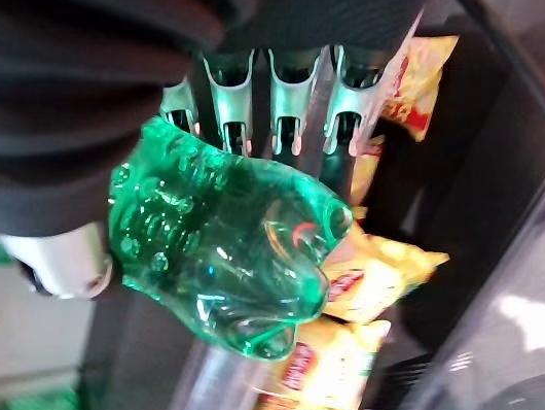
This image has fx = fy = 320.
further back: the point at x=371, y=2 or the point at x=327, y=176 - the point at x=327, y=176
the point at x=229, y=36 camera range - 7.9 centimeters
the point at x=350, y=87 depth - 12.7 centimeters
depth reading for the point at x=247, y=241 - 11.2 centimeters
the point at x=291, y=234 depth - 11.2 centimeters
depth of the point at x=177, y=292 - 11.3 centimeters
